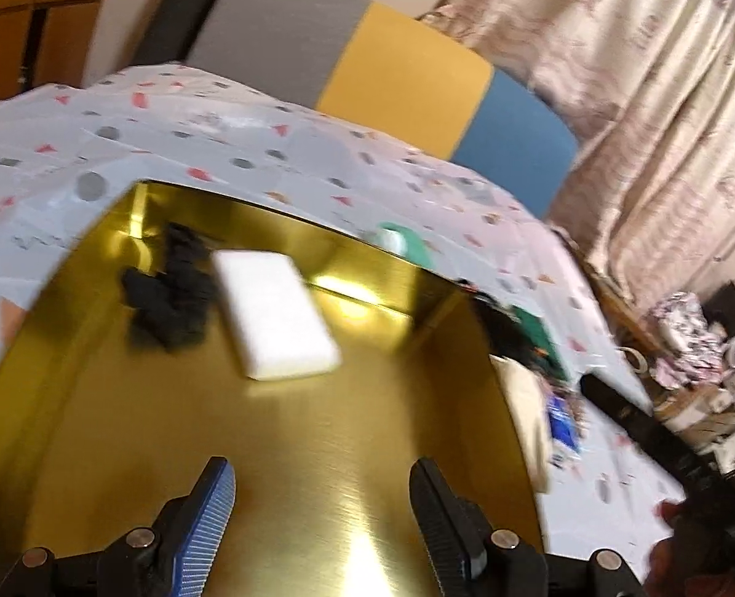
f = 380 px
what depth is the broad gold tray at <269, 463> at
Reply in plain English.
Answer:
From where the picture was taken, the broad gold tray at <269, 463> is about 6.9 inches away.
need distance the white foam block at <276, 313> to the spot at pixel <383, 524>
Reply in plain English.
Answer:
Between the white foam block at <276, 313> and the spot at pixel <383, 524>, the distance is 5.5 inches.
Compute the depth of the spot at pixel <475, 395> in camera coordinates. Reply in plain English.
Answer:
The spot at pixel <475, 395> appears at a camera distance of 10.3 inches.
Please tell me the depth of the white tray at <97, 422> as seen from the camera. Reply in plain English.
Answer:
I don't see the white tray anywhere in the frame.
